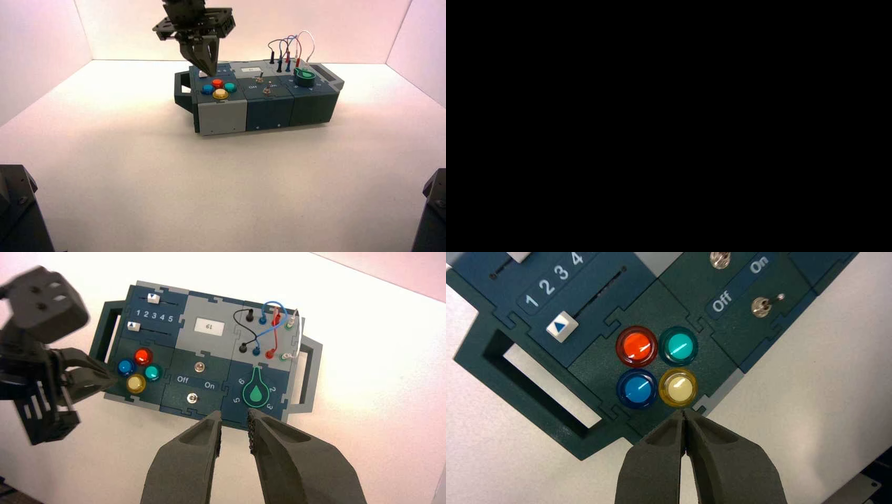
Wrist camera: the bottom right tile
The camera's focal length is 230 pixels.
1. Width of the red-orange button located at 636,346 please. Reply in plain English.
roughly 3.2 centimeters
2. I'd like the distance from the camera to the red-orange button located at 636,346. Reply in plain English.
Around 17.2 centimeters.
